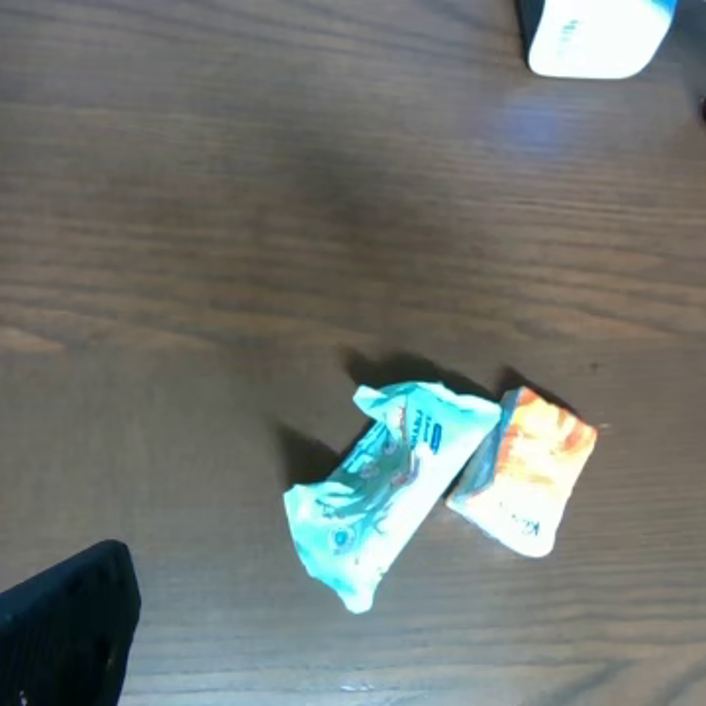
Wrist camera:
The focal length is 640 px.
1. Is the teal packet at pixel <355, 512> found on the right side of the jaws from the camera's view? Write 1 for yes and 0 for no.
0
2. Is the snack packet at pixel <512, 493> positioned less than 16 in from the arm's fingertips? Write 1 for yes and 0 for no.
1
3. how far in front of the tool tip is the teal packet at pixel <355, 512>, along the approach
Answer in inches. Digits only.
6.4
